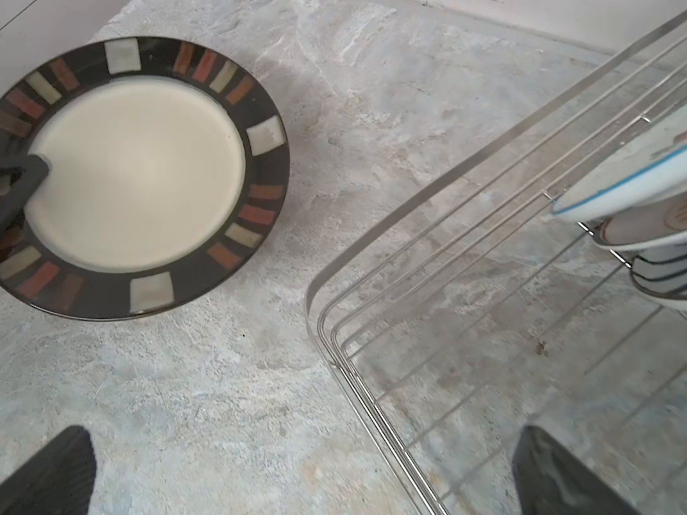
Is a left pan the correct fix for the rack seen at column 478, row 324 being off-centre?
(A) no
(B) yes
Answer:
(A)
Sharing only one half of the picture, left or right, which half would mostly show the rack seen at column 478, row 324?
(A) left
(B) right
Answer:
(B)
